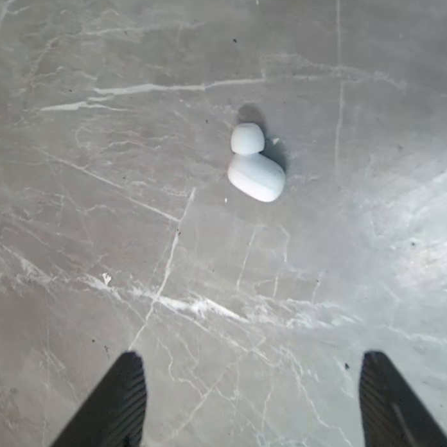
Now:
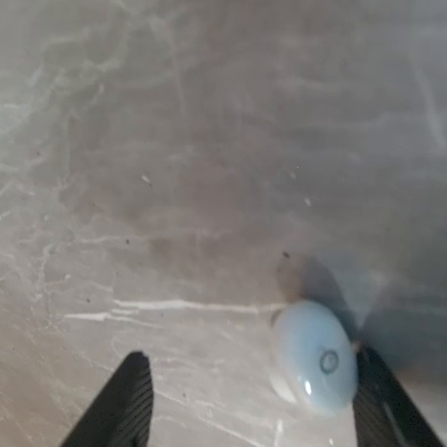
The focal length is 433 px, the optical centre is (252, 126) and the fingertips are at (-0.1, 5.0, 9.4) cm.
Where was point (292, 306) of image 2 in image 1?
[227, 82]
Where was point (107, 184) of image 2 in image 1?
out of view
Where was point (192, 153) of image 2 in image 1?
out of view
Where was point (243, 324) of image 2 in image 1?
[191, 101]
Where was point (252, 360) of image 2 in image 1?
[189, 133]
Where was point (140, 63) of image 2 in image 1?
out of view
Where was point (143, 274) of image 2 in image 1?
[128, 62]
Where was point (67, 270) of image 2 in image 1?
[61, 62]
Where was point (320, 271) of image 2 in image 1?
[251, 54]
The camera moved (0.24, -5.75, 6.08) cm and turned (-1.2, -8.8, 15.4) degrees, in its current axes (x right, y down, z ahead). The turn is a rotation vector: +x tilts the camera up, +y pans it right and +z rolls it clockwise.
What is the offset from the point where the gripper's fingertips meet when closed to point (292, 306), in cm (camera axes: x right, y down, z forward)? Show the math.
Same point in image 1: (227, 82)
Lens distortion: small
With the camera's turn undone = (227, 82) rotated by (1.2, 8.8, -15.4) degrees = (281, 72)
Shift in y = 72 - 306 = -234 px
Pixels from centre = 72 - 126 = -54 px
Depth = (focal length * move down - pixels from centre * move ahead) / shift = (433 * (-5.75) - (-54) * 6.08) / (-234) = (-2489.75 - (-328.32)) / (-234) = -2161.43 / (-234) = 9.2 cm
Right of the camera: about 0.9 cm
Down from the camera: about 3.6 cm
Offset = (right, down, depth) - fingertips = (0.9, 3.6, 9.2) - (-0.1, 5.0, 9.4) = (1.0, -1.4, -0.2) cm
Between the fingers? maybe
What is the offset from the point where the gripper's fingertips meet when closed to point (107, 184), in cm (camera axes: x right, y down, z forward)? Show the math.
Same point in image 1: out of view, so can't triangulate
Depth by eye: about 11.1 cm
Right of the camera = (x - centre x) * depth / focal length = (107 - 252) * 11.1 / 433 = -3.7 cm
Down from the camera = (y - centre y) * depth / focal length = (184 - 126) * 11.1 / 433 = 1.5 cm
Offset = (right, down, depth) - fingertips = (-3.7, 1.5, 11.1) - (-0.1, 5.0, 9.4) = (-3.6, -3.5, 1.7) cm
Between the fingers? no
